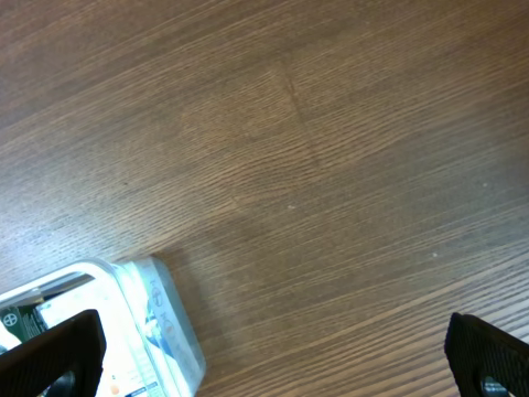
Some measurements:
[request] From the tips of the fingers, how far forward along the approach axis is the container at <161, 324> in mm?
[reply] 126 mm
[request] gripper has to go right for the container at <161, 324>? Write 1 for yes and 0 for no.
[reply] 0
